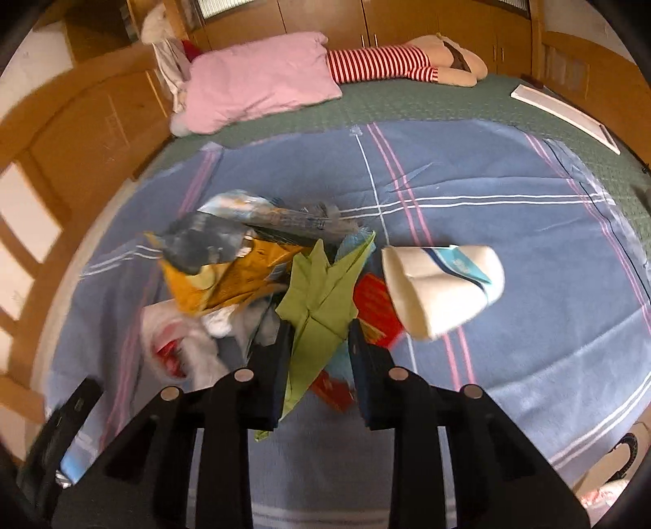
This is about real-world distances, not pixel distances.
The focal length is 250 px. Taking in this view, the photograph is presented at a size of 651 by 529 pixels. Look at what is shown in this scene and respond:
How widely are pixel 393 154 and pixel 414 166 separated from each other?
0.05m

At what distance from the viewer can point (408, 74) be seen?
2.252 feet

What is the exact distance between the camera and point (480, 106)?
48.6cm

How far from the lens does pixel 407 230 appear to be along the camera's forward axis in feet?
0.85

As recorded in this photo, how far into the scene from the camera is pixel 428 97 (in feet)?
1.79

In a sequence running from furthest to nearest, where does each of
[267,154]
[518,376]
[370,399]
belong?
1. [267,154]
2. [518,376]
3. [370,399]

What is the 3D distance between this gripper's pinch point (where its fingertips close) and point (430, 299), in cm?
7.3

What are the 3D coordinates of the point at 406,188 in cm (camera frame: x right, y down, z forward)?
(10.9, -9.9, 30.2)

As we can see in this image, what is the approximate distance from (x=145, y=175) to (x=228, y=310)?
718mm

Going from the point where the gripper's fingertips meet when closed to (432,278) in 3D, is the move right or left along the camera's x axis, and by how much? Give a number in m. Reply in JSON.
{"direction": "right", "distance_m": 0.075}

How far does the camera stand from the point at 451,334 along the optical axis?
0.18 metres

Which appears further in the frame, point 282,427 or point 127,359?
point 127,359

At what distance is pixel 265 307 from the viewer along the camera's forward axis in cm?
17.4

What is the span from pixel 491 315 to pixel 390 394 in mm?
170

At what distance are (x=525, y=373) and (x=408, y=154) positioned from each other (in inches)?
13.47

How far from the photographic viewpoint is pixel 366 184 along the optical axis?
1.054 ft

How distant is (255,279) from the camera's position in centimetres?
18.4

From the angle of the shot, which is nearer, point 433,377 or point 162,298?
point 433,377

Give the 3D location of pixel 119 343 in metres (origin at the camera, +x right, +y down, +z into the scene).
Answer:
(-0.263, 0.103, 0.232)

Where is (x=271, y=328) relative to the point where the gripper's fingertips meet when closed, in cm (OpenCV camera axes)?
(-3.5, 0.7, 3.3)

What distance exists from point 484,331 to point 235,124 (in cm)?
78.1

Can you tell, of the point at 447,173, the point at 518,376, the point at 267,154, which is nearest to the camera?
the point at 518,376

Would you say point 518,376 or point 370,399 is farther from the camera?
point 518,376

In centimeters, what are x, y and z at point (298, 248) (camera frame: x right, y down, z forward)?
(-1.8, -1.2, 18.7)

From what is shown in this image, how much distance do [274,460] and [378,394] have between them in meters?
0.14

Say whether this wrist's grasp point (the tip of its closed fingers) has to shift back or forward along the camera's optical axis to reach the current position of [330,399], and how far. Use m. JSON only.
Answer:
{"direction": "forward", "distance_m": 0.031}

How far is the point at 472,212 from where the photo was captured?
0.26 metres
